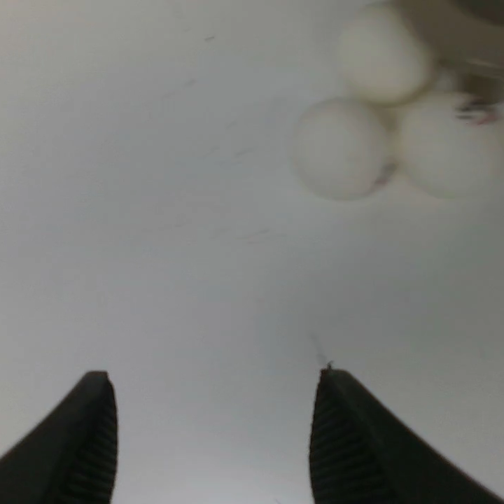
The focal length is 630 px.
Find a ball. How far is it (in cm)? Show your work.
Location: (341, 142)
Endpoints: (341, 99), (341, 199)
Size in pixels = 199 - 99 = 100 px
Physical size ~ 3.9 cm
Distance from the camera = focal length * physical size / size in pixels = 630 * 3.9 / 100 = 24.6 cm
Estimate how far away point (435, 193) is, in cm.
25.1
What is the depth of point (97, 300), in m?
0.276
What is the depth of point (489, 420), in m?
0.232
